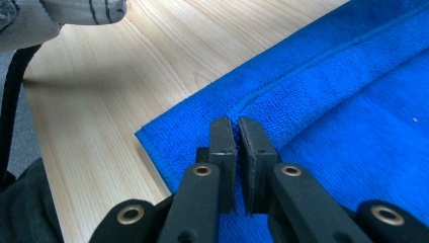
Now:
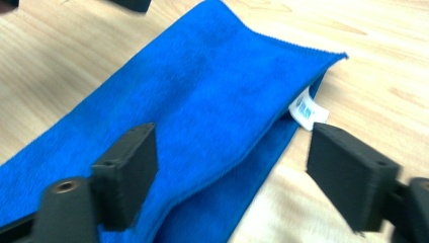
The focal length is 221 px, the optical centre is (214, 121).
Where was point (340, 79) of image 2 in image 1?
out of view
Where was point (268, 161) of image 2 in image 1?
out of view
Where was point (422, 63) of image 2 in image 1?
out of view
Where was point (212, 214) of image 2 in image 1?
out of view
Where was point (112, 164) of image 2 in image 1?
on the gripper
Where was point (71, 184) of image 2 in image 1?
on the gripper
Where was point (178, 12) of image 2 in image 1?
out of view
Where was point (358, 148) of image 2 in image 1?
on the gripper
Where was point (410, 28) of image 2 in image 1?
out of view
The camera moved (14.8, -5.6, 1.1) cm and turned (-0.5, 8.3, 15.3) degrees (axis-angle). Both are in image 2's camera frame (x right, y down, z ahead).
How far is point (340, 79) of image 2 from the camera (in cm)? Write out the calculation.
In image 1: out of view, so can't triangulate
Depth ≈ 17.2 cm
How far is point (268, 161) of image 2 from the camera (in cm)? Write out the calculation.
In image 1: out of view, so can't triangulate
Depth ≈ 14.1 cm
